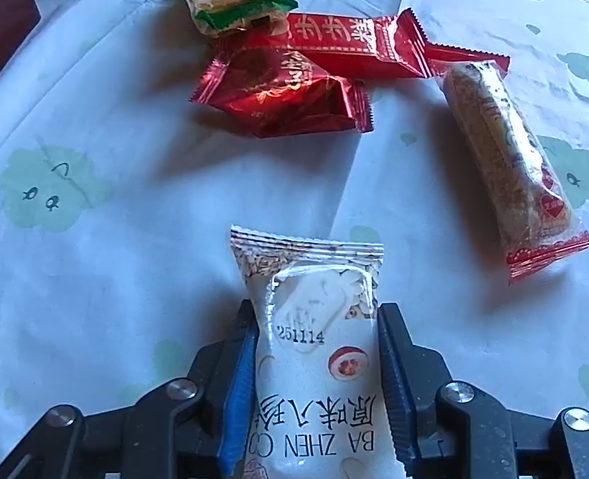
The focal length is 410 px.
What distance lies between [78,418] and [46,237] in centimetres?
10.0

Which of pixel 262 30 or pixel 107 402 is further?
pixel 262 30

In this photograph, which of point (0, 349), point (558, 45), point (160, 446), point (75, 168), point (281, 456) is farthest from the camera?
point (558, 45)

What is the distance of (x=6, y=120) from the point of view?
0.568 feet

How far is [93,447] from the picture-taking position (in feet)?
0.22

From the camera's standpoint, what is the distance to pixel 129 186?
157mm

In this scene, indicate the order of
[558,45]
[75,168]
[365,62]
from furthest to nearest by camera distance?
[558,45]
[365,62]
[75,168]

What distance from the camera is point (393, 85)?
18.8cm

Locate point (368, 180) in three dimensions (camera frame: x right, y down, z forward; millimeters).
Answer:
(29, -23, 158)

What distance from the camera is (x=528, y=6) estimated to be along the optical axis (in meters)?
0.24

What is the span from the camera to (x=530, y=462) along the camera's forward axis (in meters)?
0.06

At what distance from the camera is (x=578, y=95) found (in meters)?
0.19

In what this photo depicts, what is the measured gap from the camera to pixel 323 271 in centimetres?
11.3

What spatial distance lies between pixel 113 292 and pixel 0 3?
0.706 feet

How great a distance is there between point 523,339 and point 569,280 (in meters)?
0.04

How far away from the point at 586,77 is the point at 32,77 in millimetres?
344

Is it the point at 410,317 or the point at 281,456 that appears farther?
the point at 410,317

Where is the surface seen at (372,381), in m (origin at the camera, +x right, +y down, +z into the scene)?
(0.020, 0.038, 0.102)

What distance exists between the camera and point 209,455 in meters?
0.07

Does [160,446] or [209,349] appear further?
[209,349]

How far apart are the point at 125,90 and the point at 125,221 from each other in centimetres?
8.2

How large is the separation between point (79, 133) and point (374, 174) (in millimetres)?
138

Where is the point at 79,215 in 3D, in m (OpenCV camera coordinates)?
(-0.088, -0.008, 0.149)
